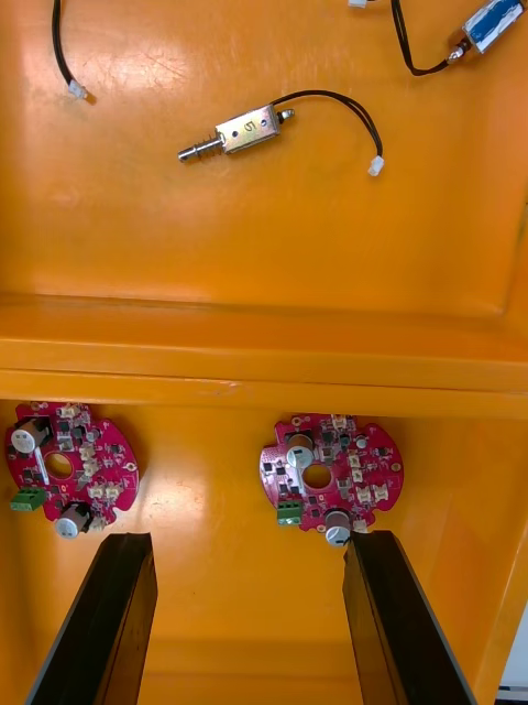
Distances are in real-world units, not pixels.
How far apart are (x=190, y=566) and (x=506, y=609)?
7.93 inches

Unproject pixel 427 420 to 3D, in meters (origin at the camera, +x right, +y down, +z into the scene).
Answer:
(0.111, 0.050, 0.276)

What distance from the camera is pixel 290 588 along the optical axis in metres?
0.319

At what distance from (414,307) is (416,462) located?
105 millimetres

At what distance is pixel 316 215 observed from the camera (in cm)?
23.8

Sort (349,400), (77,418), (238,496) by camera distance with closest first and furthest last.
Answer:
(349,400) → (77,418) → (238,496)

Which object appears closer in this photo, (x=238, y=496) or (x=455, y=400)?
(x=455, y=400)

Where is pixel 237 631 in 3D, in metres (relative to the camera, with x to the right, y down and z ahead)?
(-0.013, 0.225, 0.332)

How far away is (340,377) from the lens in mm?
199

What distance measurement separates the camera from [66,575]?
31.3 centimetres

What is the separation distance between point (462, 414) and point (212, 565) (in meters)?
0.210

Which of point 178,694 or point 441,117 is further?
point 178,694

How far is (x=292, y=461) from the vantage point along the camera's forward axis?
25.9 centimetres

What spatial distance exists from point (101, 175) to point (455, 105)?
189 mm

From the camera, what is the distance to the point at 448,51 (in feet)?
0.699

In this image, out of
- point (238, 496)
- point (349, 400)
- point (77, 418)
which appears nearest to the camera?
point (349, 400)

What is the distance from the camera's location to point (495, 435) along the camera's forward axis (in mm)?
253

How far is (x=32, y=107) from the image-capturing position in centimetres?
22.0

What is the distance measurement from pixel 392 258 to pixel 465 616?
23.2 cm

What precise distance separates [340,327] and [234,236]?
0.077 m

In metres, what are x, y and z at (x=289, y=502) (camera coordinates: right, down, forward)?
(0.024, 0.107, 0.287)

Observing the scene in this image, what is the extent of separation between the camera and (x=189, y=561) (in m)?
0.310
